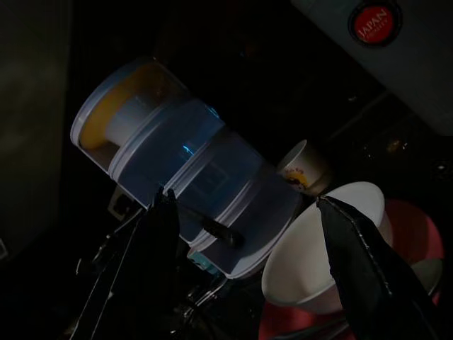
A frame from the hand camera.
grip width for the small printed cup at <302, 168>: 9.6cm
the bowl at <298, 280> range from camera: 32.1cm
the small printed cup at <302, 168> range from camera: 49.9cm
